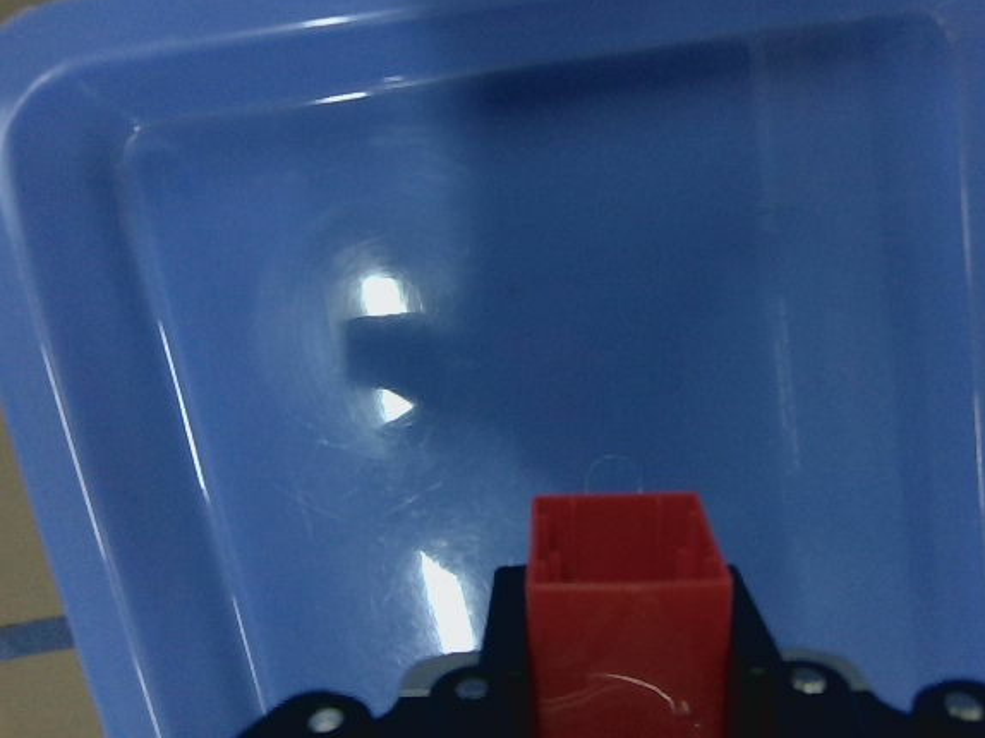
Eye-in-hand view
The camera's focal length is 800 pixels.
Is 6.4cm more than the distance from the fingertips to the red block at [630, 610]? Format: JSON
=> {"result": true}
